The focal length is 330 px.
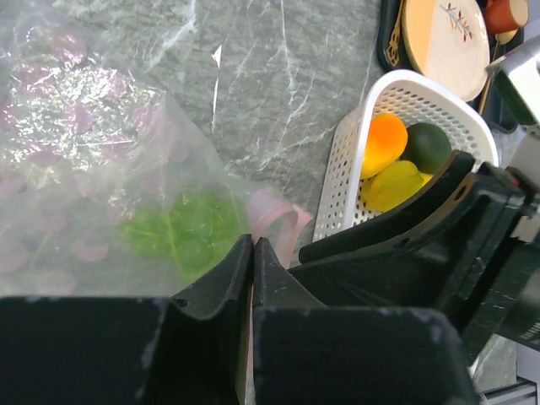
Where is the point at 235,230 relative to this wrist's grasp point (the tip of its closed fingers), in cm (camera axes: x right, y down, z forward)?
(-2.9, 1.0, 20.3)

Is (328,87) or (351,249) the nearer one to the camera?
(351,249)

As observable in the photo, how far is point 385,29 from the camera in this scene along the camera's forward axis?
0.46 m

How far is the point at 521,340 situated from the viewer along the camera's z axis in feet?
0.49

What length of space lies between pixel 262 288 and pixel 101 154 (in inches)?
10.47

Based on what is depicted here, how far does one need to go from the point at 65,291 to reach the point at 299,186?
25.7cm

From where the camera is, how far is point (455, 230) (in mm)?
140

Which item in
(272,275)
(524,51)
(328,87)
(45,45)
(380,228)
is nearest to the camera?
(272,275)

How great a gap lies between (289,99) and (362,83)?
0.404ft

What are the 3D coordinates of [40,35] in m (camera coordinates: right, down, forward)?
(-0.195, -0.144, 0.279)

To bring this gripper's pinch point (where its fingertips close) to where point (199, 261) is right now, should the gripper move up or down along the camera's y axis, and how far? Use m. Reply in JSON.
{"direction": "down", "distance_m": 0.039}

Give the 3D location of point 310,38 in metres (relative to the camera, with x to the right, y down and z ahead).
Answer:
(0.053, -0.208, 0.410)

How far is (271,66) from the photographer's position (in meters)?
0.38

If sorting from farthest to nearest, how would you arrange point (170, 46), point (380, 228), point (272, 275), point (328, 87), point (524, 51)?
point (328, 87), point (170, 46), point (380, 228), point (524, 51), point (272, 275)

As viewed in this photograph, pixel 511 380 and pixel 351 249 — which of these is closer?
pixel 351 249

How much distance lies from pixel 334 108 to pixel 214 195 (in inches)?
7.75

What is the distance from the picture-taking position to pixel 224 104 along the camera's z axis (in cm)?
35.3

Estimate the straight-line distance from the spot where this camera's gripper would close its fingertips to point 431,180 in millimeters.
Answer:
113

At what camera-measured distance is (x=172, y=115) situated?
1.073 feet

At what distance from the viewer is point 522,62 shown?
0.13 m

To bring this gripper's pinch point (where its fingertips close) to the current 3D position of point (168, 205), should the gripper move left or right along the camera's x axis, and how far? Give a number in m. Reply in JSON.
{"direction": "left", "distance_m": 0.092}

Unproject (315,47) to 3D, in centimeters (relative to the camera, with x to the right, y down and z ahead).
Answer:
(5.8, -19.7, 41.2)

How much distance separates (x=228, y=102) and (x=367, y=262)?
25.4 centimetres

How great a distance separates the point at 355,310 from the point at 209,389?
0.133 feet

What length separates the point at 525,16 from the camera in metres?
0.55

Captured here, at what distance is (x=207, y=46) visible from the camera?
13.68 inches

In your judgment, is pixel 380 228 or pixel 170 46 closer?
pixel 380 228
